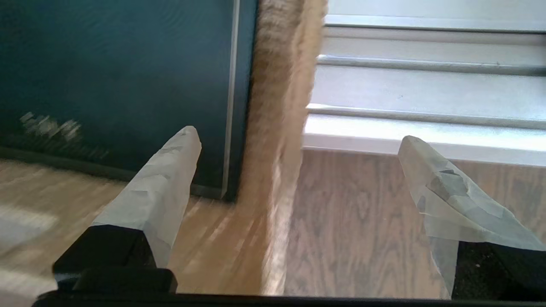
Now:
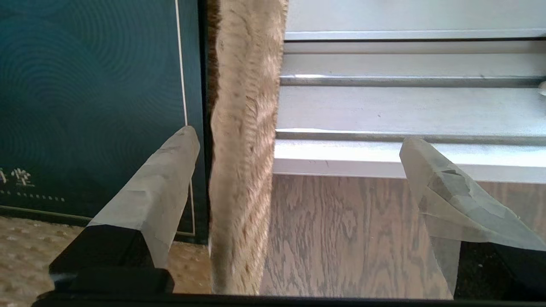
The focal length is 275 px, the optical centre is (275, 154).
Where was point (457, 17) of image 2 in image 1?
[477, 9]
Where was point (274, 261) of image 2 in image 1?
[290, 238]
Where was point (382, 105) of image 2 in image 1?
[405, 86]
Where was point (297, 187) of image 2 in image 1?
[315, 167]
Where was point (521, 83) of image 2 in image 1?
[532, 72]
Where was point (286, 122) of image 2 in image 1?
[318, 98]
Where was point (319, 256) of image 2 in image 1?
[332, 235]
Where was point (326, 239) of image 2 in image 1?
[340, 219]
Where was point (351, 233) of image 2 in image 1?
[364, 214]
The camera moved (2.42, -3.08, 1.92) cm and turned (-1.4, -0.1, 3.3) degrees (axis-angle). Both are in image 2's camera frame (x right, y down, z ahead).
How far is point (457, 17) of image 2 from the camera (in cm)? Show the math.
In image 1: (477, 9)
Lens distortion: small
Without the rotation = (477, 9) rotated by (1.4, 0.1, -3.3) degrees = (472, -12)
Parallax in y = -12 - 17 = -29 px
Pixels from centre = -12 - 154 = -166 px
Depth = (focal length * move down - pixels from centre * move ahead) / parallax = (275 * (-3.08) - (-166) * 1.92) / (-29) = (-847 - (-318.72)) / (-29) = -528.28 / (-29) = 18.2 cm
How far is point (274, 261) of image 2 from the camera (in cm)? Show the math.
In image 1: (290, 238)
Lens distortion: small
Without the rotation = (290, 238) rotated by (1.4, 0.1, -3.3) degrees = (295, 230)
Parallax in y = 230 - 261 = -31 px
Pixels from centre = 230 - 154 = 76 px
Depth = (focal length * move down - pixels from centre * move ahead) / parallax = (275 * (-3.08) - 76 * 1.92) / (-31) = (-847 - 145.92) / (-31) = -992.92 / (-31) = 32.0 cm
